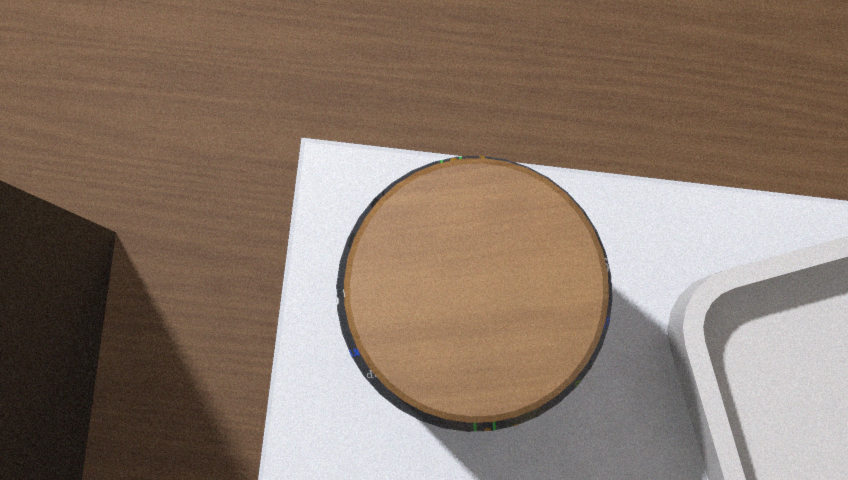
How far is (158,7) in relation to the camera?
1.371 meters

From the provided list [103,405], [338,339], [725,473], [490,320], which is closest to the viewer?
[490,320]

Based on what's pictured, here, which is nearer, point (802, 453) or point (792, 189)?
point (802, 453)

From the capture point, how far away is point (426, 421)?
0.444 m

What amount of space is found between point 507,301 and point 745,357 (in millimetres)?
165

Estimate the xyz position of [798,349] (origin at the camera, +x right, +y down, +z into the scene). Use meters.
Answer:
(0.149, 0.044, 0.554)

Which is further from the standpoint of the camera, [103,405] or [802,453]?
[103,405]

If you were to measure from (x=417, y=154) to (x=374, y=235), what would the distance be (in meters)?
0.140

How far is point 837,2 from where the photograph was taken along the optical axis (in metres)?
1.371

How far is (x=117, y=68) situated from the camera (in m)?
1.365

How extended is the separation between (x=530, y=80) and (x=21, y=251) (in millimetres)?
540

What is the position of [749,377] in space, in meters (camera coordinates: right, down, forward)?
(0.129, 0.055, 0.553)

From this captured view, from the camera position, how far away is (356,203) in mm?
563

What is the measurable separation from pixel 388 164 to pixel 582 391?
12.0 cm

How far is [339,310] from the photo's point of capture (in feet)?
1.466

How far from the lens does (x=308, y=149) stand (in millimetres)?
565

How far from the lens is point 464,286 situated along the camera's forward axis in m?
0.428
